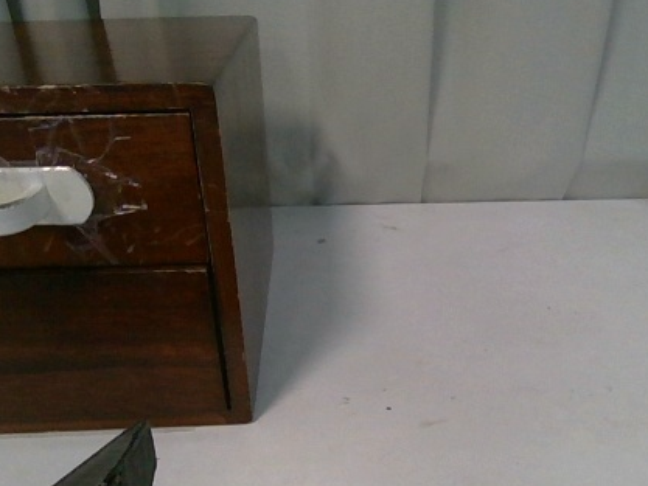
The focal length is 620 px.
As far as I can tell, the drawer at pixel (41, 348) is 352 mm from the camera.
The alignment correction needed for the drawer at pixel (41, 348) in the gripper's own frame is 183 mm left and 132 mm down.
